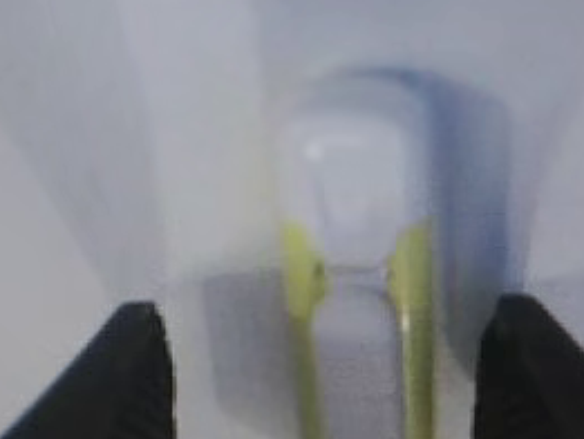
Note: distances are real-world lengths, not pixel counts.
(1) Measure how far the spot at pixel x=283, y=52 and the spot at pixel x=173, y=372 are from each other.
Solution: Around 3.7 cm.
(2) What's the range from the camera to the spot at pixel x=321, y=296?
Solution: Around 11.2 cm.
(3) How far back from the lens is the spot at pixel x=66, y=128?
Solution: Around 11.9 cm.
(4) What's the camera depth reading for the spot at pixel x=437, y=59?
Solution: Around 10.8 cm.
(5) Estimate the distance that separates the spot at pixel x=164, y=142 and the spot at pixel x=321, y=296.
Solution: Around 2.4 cm.
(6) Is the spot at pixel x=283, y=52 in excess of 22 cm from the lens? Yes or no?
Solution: No.
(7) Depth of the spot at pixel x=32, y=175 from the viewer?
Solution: Around 12.3 cm.
